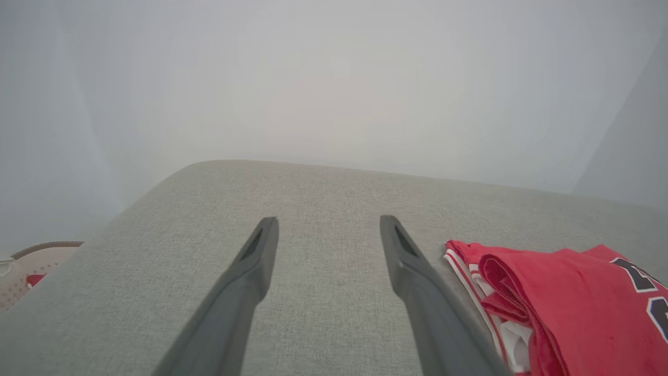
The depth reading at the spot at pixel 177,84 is 61.0 centimeters.
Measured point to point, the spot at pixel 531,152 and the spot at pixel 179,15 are 91.7 centimeters apart.
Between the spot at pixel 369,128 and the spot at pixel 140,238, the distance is 52.1 centimeters.
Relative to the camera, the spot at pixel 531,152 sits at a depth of 67.3 centimeters.
